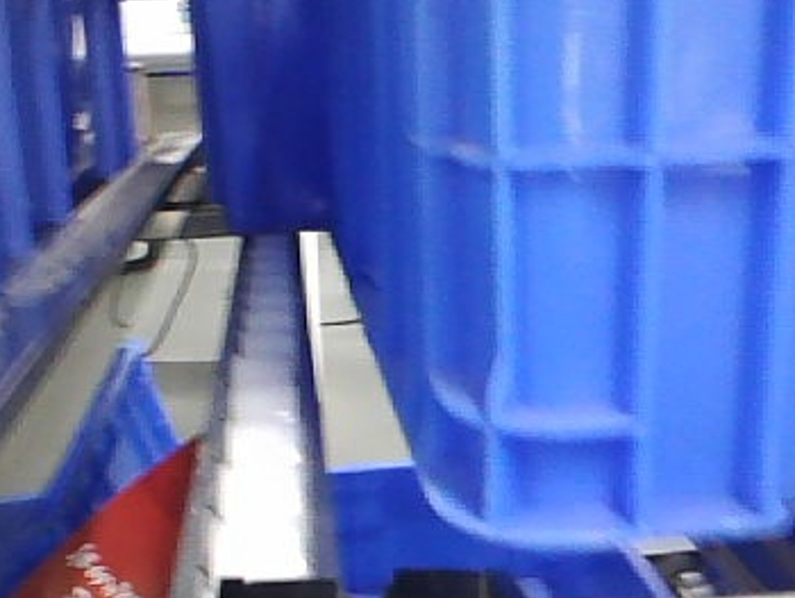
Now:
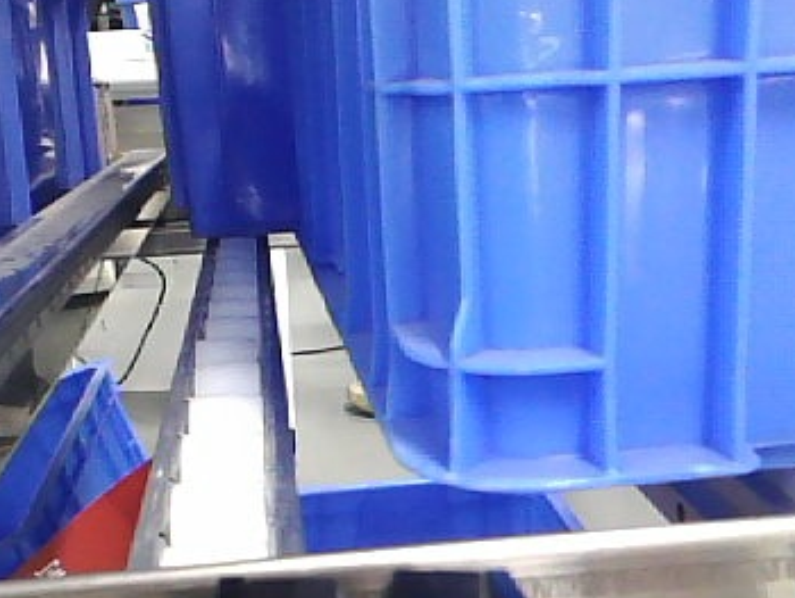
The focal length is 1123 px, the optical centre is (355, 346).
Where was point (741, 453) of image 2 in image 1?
[770, 507]
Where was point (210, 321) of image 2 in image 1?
[246, 334]
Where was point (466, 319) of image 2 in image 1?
[503, 383]
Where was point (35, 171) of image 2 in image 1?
[73, 162]
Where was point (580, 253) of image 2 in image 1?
[618, 323]
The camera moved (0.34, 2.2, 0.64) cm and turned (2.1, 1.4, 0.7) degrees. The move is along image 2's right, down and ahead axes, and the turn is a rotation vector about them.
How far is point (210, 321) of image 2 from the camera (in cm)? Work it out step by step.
In image 1: (246, 334)
Lens distortion: small
Corrected for the turn = (246, 334) rotated by (-2.1, -1.4, -0.7) degrees = (218, 377)
Disparity in y = 377 − 321 = 56 px
Pixels from centre = 377 − 346 = 31 px
Depth = (focal length × move down − pixels from centre × move ahead) / disparity = (1123 × 2.2 − 31 × 0.64) / 56 = (2470.6 − 19.84) / 56 = 2450.76 / 56 = 43.8 cm
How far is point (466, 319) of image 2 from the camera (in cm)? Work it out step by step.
In image 1: (503, 383)
Lens distortion: small
Corrected for the turn = (503, 383) rotated by (-2.1, -1.4, -0.7) degrees = (476, 422)
Disparity in y = 422 − 319 = 103 px
Pixels from centre = 422 − 346 = 76 px
Depth = (focal length × move down − pixels from centre × move ahead) / disparity = (1123 × 2.2 − 76 × 0.64) / 103 = (2470.6 − 48.64) / 103 = 2421.96 / 103 = 23.5 cm
